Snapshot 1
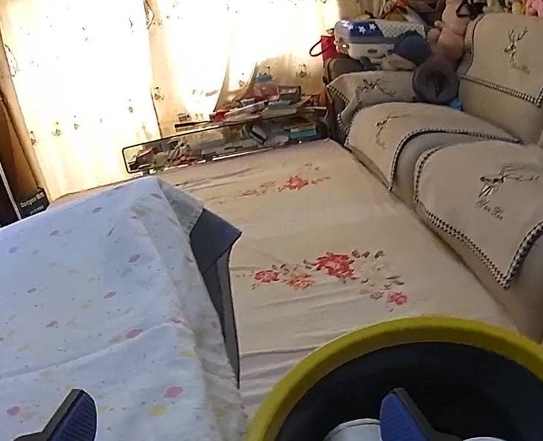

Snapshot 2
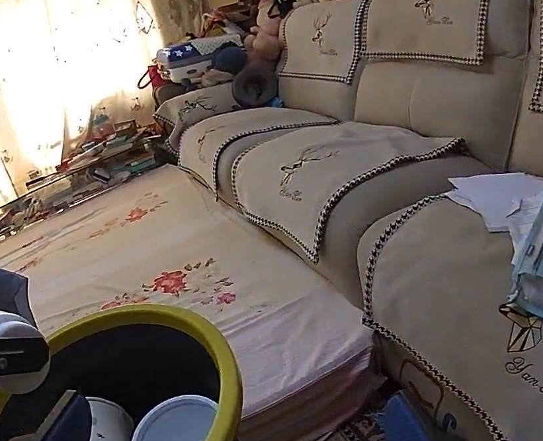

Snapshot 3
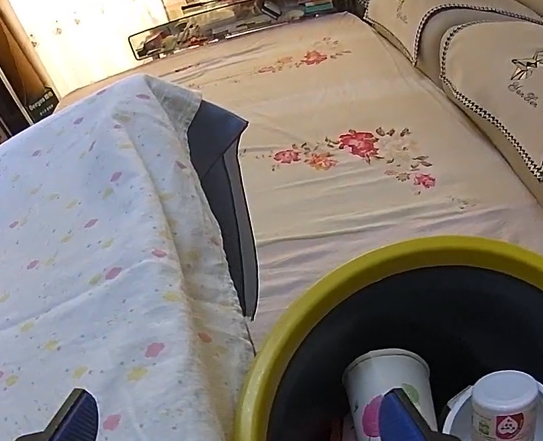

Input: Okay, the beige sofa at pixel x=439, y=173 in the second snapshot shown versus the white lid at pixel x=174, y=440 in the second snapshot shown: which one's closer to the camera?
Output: The white lid, I think.
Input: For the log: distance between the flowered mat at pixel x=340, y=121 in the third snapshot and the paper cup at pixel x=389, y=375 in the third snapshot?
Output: Roughly 1.095 meters in a straight line.
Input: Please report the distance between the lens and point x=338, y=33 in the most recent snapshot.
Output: Roughly 1.853 meters from the viewpoint.
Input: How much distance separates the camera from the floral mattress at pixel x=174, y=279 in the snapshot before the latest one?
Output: Close to 1.285 meters.
